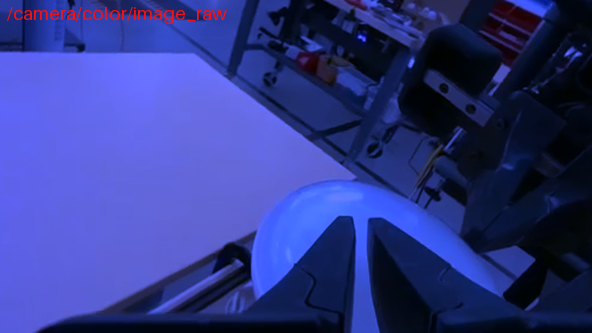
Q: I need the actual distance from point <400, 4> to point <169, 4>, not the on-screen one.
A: roughly 232.8 centimetres
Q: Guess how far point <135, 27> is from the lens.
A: roughly 291.5 centimetres
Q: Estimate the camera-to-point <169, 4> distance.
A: roughly 356.1 centimetres
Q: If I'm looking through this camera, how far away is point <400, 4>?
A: roughly 211.6 centimetres
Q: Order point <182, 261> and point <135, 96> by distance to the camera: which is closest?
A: point <182, 261>
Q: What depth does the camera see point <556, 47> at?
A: roughly 69.2 centimetres
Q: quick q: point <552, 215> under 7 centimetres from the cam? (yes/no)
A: no
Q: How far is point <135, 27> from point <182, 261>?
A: roughly 275.9 centimetres
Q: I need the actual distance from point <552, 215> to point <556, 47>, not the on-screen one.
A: roughly 72.1 centimetres
